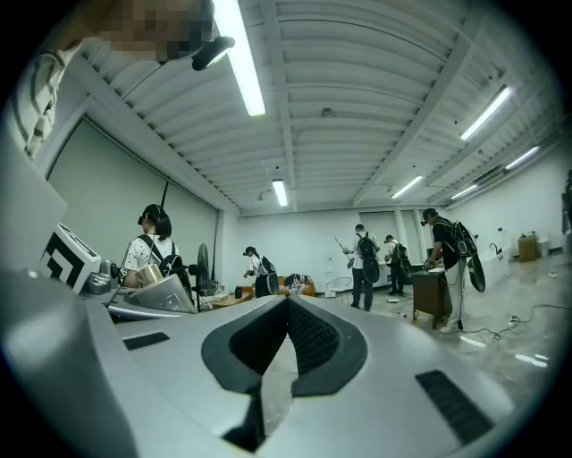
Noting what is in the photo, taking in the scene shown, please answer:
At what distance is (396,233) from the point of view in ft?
12.70

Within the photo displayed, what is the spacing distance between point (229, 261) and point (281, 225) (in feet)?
6.04

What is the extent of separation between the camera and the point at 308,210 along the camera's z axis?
4.11m

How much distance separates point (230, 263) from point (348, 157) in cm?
368.4

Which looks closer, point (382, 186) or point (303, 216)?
point (382, 186)

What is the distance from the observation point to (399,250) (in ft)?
8.59

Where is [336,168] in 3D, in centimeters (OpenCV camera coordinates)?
(99.4, -118.6, 249.3)

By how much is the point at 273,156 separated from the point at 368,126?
1539 mm

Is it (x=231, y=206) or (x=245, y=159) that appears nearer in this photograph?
(x=245, y=159)

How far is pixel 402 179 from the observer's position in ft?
8.86

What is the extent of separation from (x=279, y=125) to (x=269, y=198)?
2.19 m

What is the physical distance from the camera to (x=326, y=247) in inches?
152.43

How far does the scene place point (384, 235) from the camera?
3894 mm

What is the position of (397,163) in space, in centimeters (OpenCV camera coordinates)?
(226.1, -132.2, 215.7)

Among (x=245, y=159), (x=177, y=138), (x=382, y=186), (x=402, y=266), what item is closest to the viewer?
(x=177, y=138)

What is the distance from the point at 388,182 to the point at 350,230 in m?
1.73

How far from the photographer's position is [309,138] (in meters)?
1.77

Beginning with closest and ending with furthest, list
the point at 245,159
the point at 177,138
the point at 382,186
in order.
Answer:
1. the point at 177,138
2. the point at 245,159
3. the point at 382,186

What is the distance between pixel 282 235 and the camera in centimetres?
408.4

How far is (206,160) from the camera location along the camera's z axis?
2.01m

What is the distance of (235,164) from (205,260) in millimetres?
1701

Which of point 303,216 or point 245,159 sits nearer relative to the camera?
point 245,159

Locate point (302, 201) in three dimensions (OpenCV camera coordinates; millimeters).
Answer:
(464, -772, 3943)
